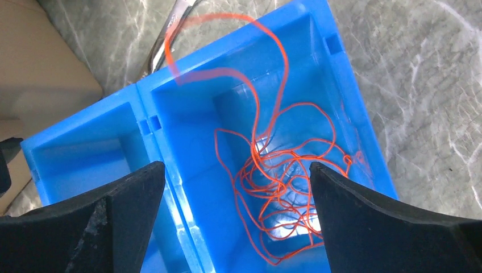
Seen from the wrist camera, the blue bin at pixel (193, 108) is offset from the fingertips by 0.046 m to the left.
The blue bin at pixel (193, 108) appears at a camera distance of 0.244 m.
